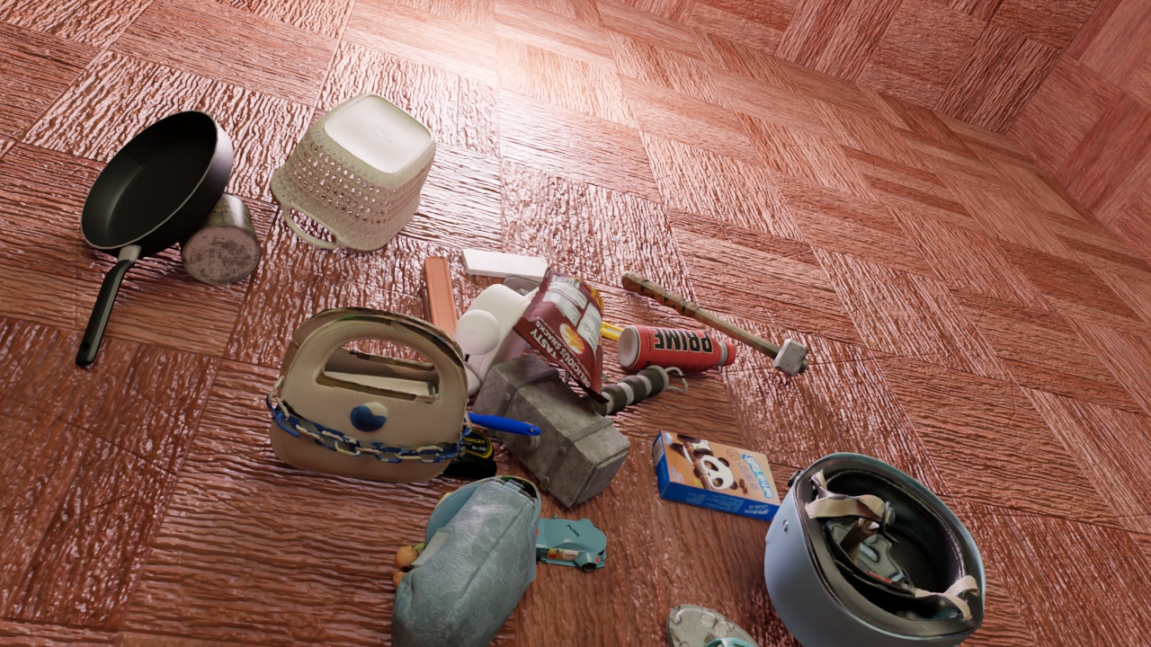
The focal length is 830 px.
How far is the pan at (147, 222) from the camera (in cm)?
94.3
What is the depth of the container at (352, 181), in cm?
118.8
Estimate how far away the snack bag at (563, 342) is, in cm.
99.1
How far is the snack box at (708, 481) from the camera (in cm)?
102.3
